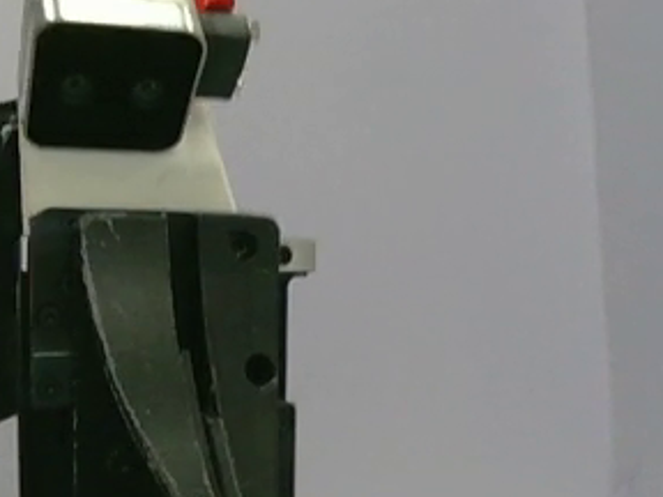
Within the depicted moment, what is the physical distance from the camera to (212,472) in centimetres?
18.2

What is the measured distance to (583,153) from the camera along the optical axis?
92.0 cm

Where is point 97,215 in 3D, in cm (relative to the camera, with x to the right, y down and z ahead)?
(-5.4, -0.8, 20.6)

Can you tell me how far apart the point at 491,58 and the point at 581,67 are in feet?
0.331

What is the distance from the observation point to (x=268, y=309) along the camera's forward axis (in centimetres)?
21.1

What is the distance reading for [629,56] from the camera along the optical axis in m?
0.893

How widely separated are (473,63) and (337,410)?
34.7 centimetres

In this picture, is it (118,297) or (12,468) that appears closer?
(118,297)

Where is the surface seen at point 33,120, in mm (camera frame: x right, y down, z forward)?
(-74, -32, 221)

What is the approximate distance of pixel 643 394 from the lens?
0.932 m

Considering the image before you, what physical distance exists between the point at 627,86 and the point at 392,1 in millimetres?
247

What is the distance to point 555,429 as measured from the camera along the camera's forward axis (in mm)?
921

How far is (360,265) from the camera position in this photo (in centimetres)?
82.3

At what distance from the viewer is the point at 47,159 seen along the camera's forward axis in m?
0.226

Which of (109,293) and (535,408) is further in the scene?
(535,408)

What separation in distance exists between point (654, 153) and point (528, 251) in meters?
0.146

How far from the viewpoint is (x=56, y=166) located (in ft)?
0.740

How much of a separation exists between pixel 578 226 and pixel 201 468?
792 millimetres

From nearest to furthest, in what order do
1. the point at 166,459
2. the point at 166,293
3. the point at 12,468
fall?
the point at 166,459, the point at 166,293, the point at 12,468

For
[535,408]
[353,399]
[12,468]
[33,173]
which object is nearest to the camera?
[33,173]

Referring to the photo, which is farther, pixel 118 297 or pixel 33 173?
pixel 33 173

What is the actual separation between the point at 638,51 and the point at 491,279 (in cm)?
25.1

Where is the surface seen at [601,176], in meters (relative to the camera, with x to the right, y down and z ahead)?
(0.273, -0.072, 0.952)
